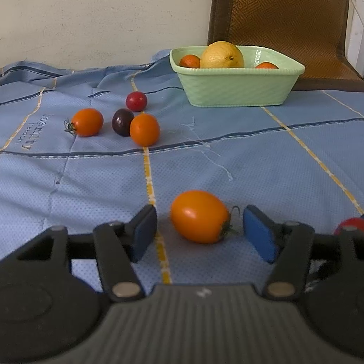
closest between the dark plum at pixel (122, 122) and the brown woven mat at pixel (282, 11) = The dark plum
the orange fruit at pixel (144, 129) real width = 0.03m
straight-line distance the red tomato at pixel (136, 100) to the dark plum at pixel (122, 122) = 0.06m
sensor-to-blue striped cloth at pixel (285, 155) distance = 0.24m
